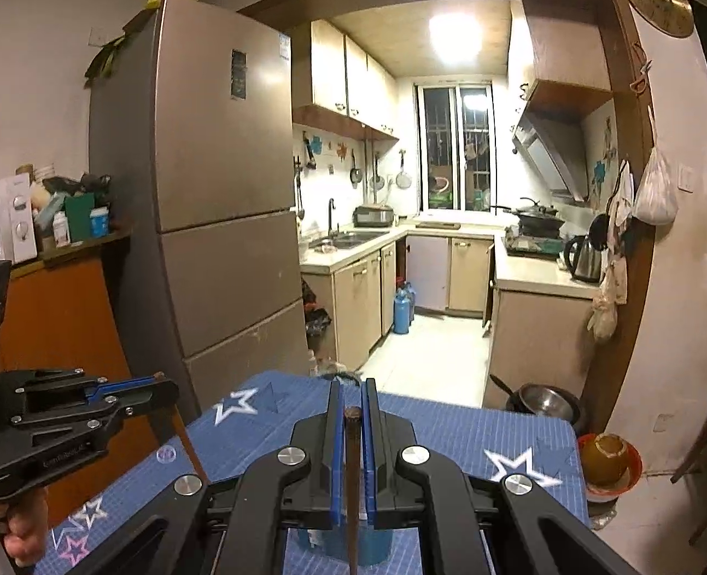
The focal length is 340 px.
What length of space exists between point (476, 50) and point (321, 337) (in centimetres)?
245.2

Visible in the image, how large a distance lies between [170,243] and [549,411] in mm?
1552

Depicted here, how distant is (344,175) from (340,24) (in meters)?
1.394

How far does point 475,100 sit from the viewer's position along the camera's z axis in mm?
2808

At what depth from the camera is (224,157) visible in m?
0.863

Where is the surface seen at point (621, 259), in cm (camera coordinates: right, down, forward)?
(99.1, -11.7, 95.1)

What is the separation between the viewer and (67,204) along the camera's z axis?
25.45 inches

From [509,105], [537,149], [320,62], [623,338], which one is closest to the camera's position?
[623,338]

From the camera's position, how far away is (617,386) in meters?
0.983

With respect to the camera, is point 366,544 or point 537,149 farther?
point 537,149

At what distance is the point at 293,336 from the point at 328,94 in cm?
140.7

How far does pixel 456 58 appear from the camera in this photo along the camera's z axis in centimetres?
228.7

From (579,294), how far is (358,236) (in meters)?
1.698

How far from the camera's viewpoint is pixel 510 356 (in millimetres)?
1408

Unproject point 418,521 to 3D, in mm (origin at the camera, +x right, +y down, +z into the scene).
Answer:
(15, 51, 61)

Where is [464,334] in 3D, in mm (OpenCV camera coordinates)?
(917, 378, 2664)

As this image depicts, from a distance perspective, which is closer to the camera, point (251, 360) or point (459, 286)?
point (251, 360)

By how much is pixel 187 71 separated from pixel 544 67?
131.1cm

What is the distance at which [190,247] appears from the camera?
32.00 inches

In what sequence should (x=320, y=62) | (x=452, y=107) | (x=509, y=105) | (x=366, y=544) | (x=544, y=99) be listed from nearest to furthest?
(x=366, y=544) → (x=544, y=99) → (x=320, y=62) → (x=509, y=105) → (x=452, y=107)

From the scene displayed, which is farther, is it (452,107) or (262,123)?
(452,107)

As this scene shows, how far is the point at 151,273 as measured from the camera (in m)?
0.804

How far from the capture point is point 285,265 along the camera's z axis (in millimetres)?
1181
